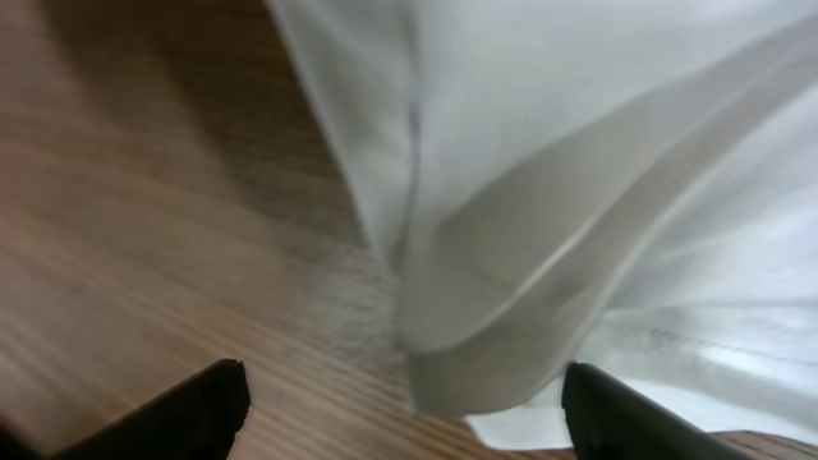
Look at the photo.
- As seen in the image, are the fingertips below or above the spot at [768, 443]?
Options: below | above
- above
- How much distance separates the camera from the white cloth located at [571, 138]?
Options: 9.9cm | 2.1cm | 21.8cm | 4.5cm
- 9.9cm
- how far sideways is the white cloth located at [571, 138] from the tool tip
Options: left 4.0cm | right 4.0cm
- right 4.0cm
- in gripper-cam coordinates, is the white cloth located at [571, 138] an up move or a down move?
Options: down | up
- up
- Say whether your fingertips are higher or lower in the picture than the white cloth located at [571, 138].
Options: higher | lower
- lower
